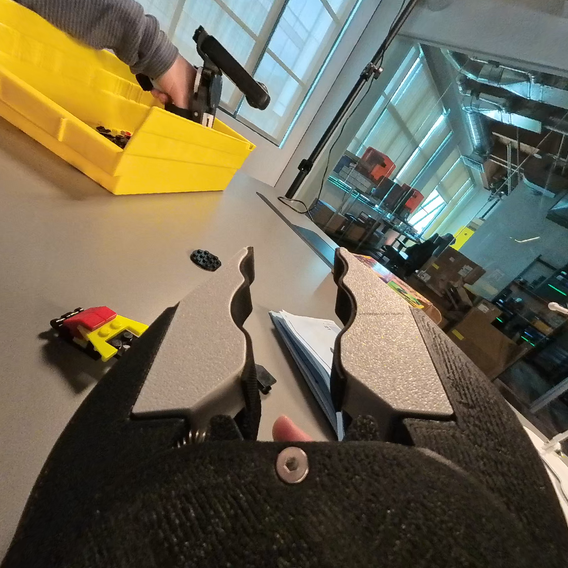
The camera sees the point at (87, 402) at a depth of 2.7 inches.
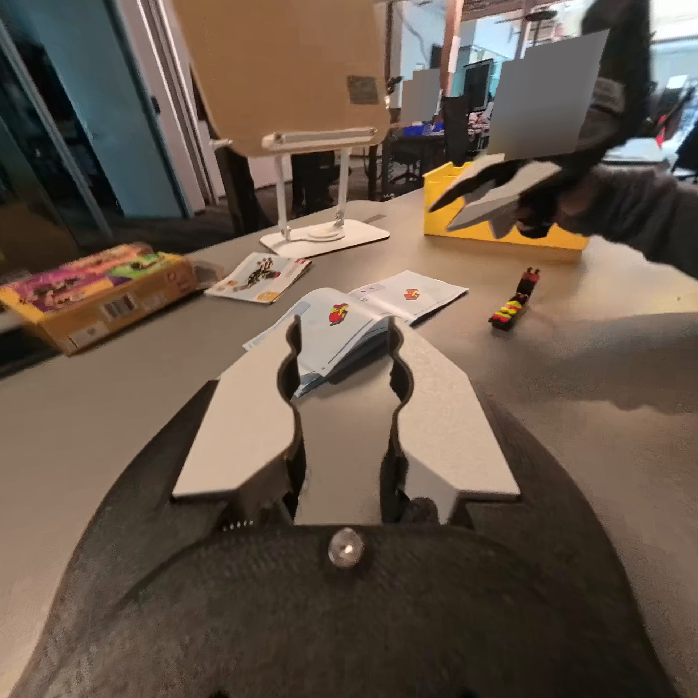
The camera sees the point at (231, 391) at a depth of 3.5 inches.
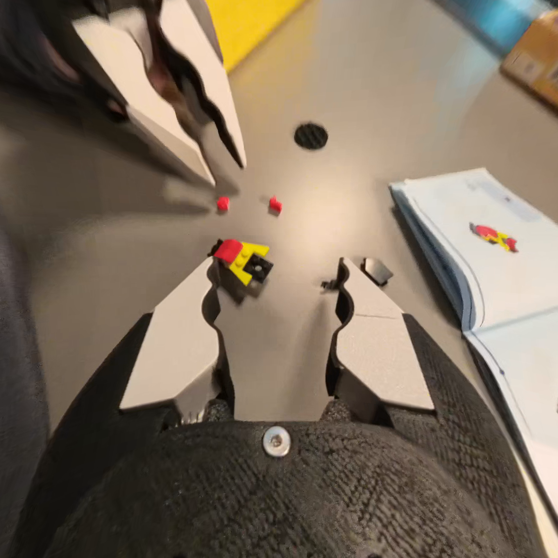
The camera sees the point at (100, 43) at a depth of 5.1 inches.
